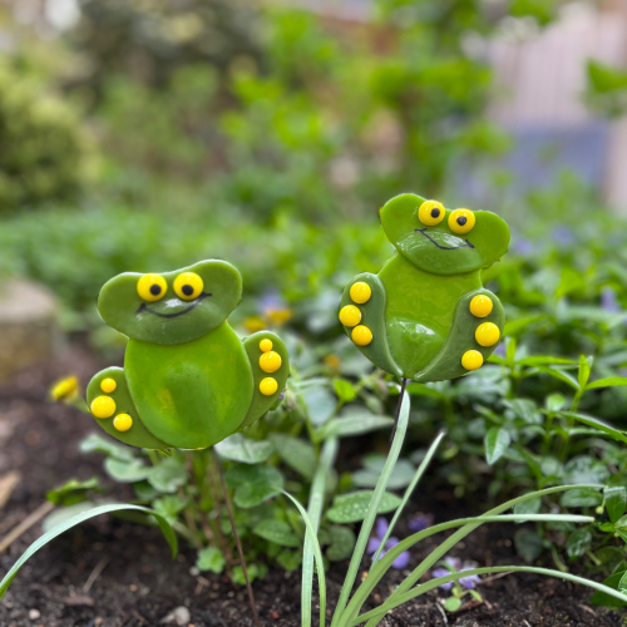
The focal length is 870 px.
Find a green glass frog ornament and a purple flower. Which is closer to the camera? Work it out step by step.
Green glass frog ornament: pixel (184, 360), depth ≈ 40.2 cm
Purple flower: pixel (388, 544), depth ≈ 49.4 cm
Depths: 40.2 < 49.4
Answer: green glass frog ornament
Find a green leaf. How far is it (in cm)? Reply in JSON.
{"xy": [359, 505], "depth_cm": 46.7}
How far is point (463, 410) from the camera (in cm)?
58.4
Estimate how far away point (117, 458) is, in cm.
52.4
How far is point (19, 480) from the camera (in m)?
0.66
